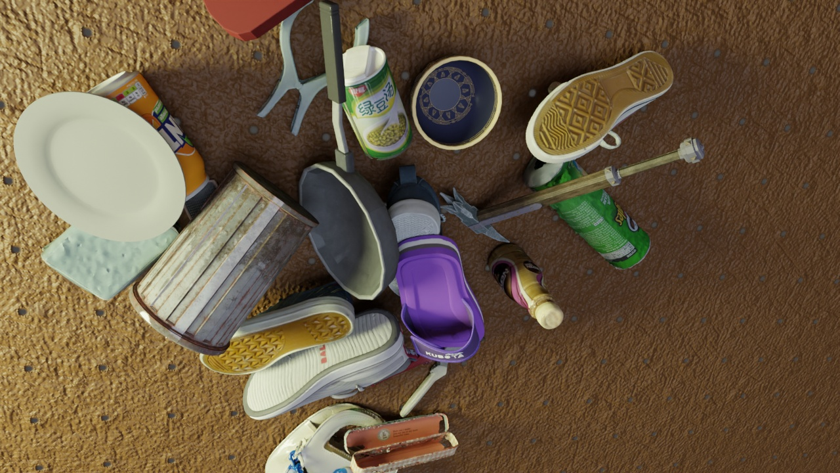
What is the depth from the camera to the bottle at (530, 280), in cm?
83.8
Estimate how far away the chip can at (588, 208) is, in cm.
86.4
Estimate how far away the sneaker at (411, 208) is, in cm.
81.0
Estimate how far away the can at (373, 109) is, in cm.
70.4
